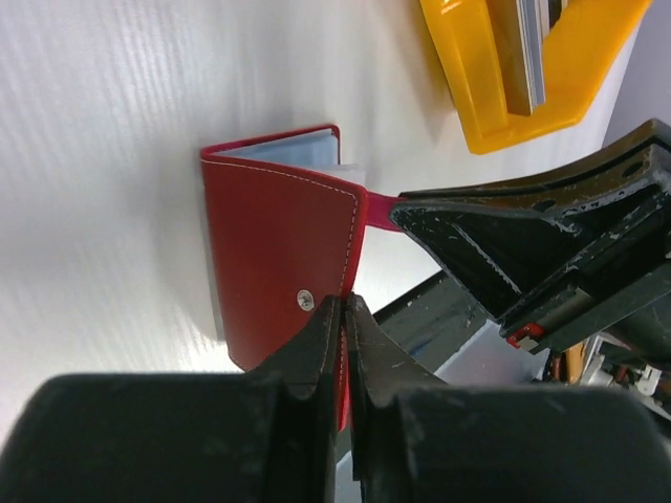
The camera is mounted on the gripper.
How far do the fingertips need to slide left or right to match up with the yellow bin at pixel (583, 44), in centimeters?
15.8 centimeters right or so.
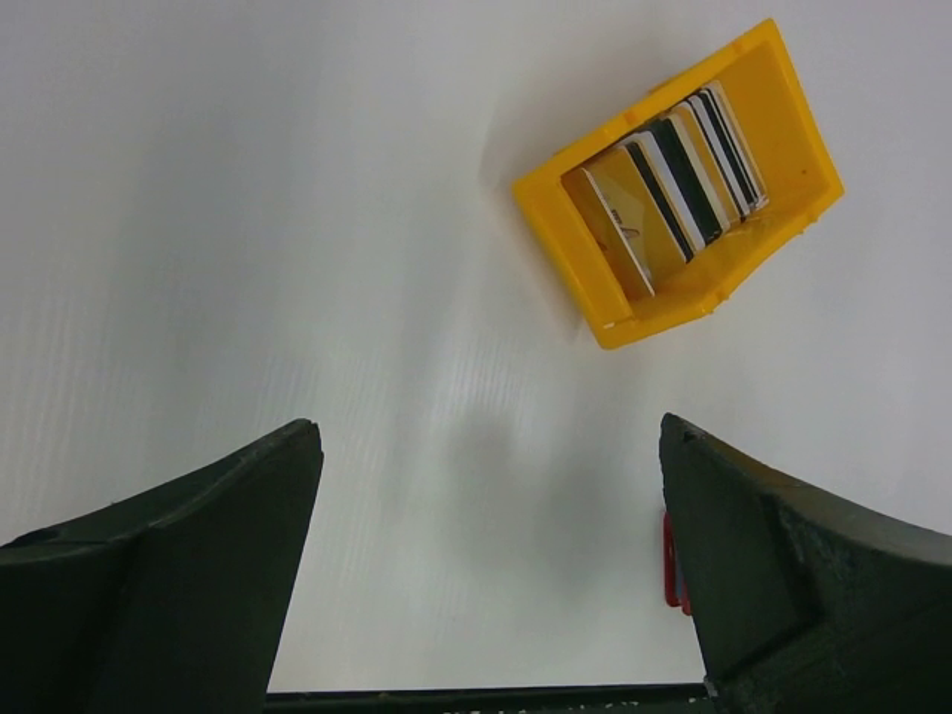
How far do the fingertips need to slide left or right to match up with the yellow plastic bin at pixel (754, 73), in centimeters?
16.5 centimeters right or so.
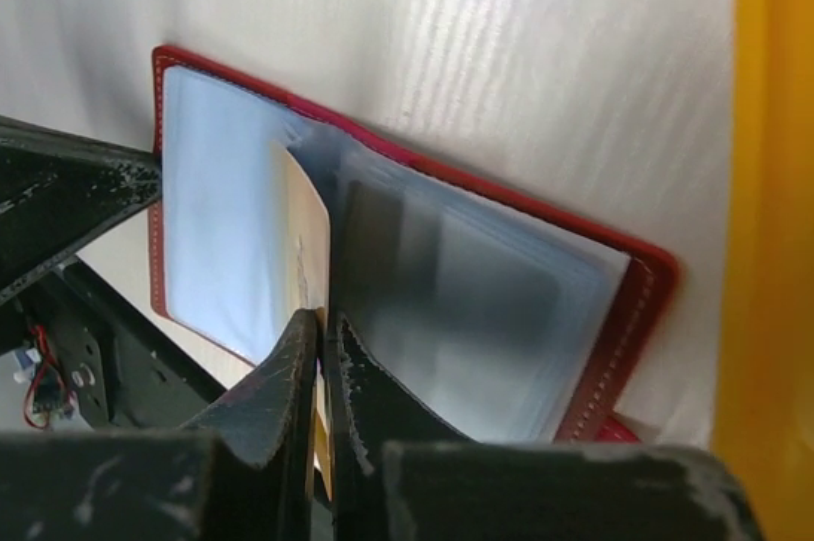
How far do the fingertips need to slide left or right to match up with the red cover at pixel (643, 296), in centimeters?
6.2 centimeters right or so.
